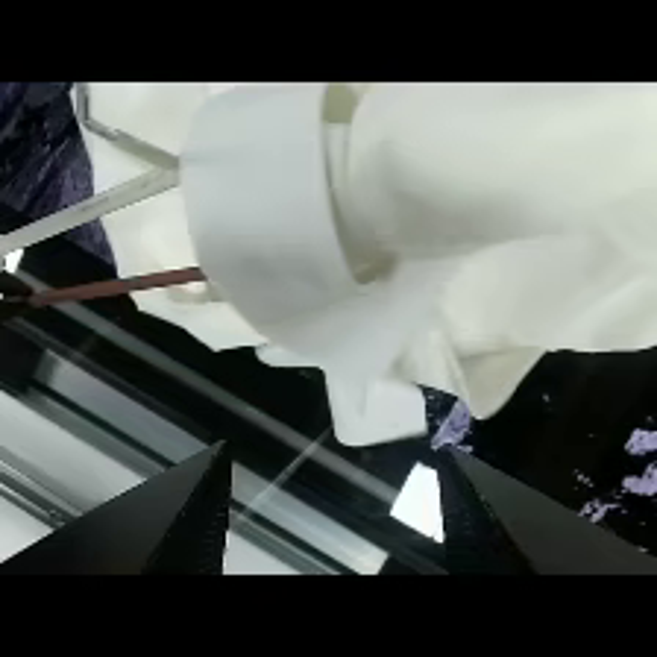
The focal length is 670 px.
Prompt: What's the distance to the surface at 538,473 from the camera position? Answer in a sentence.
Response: Relative to the camera, the surface at 538,473 sits at a depth of 44.6 centimeters.

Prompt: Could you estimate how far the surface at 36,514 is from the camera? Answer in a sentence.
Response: The camera is separated from the surface at 36,514 by 51.9 centimeters.

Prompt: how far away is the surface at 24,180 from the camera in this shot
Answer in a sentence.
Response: From the lens, the surface at 24,180 is about 50.2 centimeters away.

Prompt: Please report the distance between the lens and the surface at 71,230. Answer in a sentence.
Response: The surface at 71,230 sits 50.0 centimeters from the camera.

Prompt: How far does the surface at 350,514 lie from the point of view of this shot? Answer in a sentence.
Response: The camera is separated from the surface at 350,514 by 47.8 centimeters.

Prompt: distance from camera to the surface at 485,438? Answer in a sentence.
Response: Seen from the camera, the surface at 485,438 lies at a depth of 45.0 centimeters.

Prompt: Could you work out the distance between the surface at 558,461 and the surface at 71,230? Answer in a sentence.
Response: The surface at 558,461 and the surface at 71,230 sit about 38.0 centimeters from each other.

